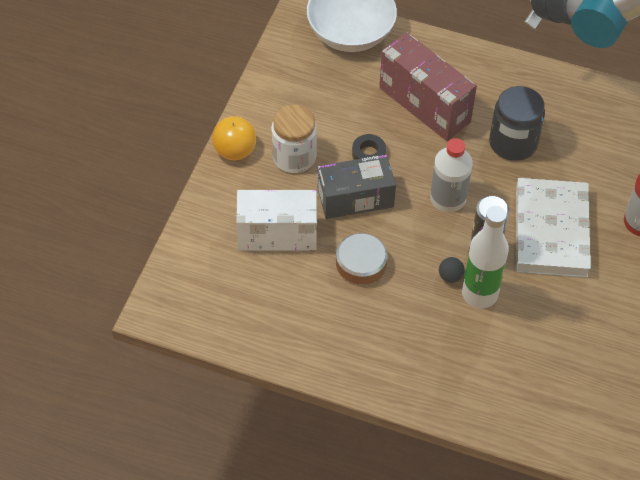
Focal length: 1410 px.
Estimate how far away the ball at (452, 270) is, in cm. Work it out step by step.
Actual size ≈ 4.1 cm
Endpoints: (452, 257), (452, 282)
Size in pixels = 282 - 257 = 25 px
Depth = focal length * actual size / size in pixels = 1410 * 4.1 / 25 = 231.2 cm
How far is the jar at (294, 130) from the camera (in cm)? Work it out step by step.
Actual size ≈ 11.8 cm
Endpoints: (294, 105), (294, 172)
Size in pixels = 172 - 105 = 67 px
Depth = focal length * actual size / size in pixels = 1410 * 11.8 / 67 = 248.3 cm
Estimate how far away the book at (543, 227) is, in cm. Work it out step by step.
Actual size ≈ 12.1 cm
Endpoints: (516, 227), (588, 227)
Size in pixels = 588 - 516 = 72 px
Depth = focal length * actual size / size in pixels = 1410 * 12.1 / 72 = 237.0 cm
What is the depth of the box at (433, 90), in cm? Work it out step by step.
Actual size ≈ 20.1 cm
Endpoints: (382, 50), (470, 120)
Size in pixels = sqrt((470 - 382)^2 + (120 - 50)^2) = 112 px
Depth = focal length * actual size / size in pixels = 1410 * 20.1 / 112 = 253.0 cm
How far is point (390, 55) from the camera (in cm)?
246.9
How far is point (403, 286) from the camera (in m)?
2.331
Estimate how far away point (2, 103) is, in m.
3.319
